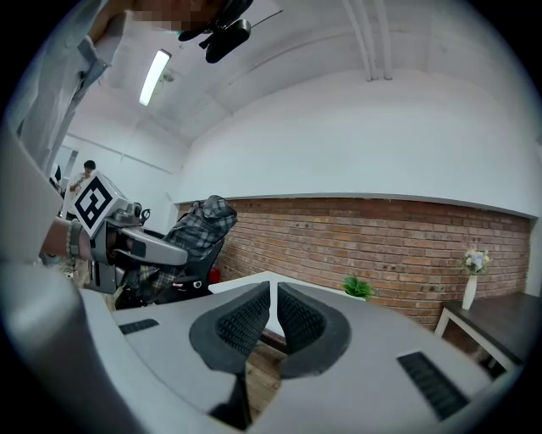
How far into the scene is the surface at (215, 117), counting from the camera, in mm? about 2192 millimeters
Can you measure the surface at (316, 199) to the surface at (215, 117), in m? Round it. about 2.74 meters
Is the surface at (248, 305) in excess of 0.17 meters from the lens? no
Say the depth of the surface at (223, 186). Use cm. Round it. about 163 centimeters
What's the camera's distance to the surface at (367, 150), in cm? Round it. about 75 centimeters
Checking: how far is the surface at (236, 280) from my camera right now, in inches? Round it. about 34 inches
